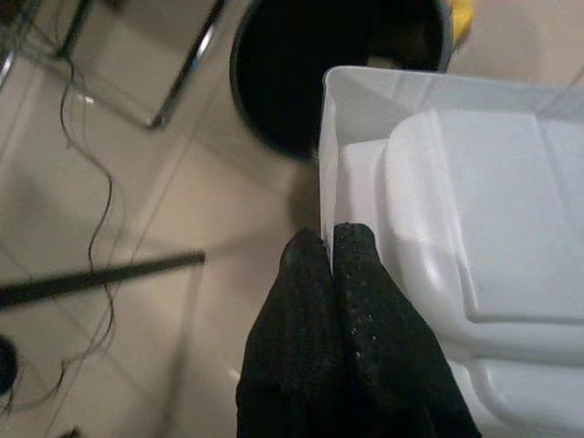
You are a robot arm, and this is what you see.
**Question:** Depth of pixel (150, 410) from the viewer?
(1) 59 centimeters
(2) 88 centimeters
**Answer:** 2

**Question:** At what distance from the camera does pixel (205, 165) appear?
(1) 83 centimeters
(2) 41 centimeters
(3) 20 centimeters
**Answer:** 1

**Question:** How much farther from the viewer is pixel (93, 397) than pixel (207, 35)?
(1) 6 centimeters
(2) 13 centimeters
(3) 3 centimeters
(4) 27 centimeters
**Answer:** 2

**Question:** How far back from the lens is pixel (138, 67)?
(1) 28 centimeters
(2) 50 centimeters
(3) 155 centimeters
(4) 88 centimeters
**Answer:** 4

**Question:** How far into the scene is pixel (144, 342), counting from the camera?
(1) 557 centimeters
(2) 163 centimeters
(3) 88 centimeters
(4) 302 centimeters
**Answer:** 3

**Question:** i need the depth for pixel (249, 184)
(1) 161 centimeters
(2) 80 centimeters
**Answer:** 2

